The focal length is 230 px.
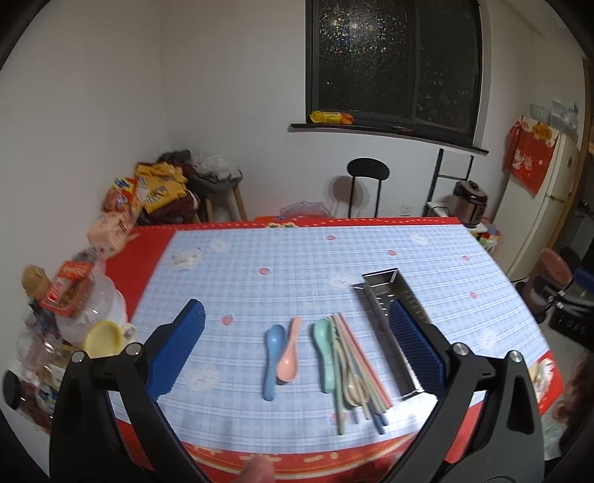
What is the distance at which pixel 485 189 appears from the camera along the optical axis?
58.72 inches

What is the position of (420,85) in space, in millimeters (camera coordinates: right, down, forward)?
(854, -1060, 1150)

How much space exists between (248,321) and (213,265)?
20.3 centimetres

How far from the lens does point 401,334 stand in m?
0.09

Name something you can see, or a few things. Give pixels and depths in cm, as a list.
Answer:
- beige spoon [355,388]: 31.5 cm
- green spoon [324,349]: 39.2 cm
- pink spoon [290,357]: 36.9 cm

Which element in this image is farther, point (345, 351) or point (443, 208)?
point (443, 208)

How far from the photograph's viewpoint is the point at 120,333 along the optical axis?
1.012 feet

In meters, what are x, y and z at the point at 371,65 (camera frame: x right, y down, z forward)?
(0.469, -1.085, 1.079)

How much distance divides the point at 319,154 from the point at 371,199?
1.602ft

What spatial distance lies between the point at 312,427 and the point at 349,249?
46.5 centimetres

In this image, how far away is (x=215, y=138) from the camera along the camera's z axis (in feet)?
3.97

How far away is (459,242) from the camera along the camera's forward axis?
0.65 meters

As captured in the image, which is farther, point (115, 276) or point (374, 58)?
point (374, 58)

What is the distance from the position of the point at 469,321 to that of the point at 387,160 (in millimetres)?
1200

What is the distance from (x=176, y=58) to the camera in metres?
0.88

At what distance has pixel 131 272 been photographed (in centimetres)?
53.4

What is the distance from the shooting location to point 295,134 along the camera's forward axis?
1247mm

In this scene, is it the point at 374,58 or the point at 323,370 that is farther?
the point at 374,58
